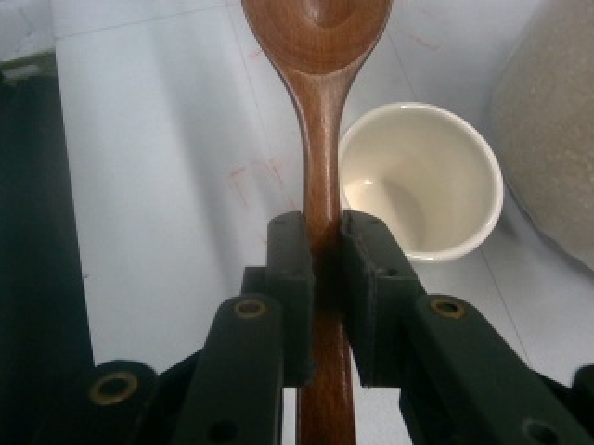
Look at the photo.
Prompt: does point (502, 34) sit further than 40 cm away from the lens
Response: No

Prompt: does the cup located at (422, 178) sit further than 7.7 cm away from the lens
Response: Yes

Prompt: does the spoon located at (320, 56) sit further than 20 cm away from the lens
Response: No

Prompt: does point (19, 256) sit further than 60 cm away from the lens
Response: No

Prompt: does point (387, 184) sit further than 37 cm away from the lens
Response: No

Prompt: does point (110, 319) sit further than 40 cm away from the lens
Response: No

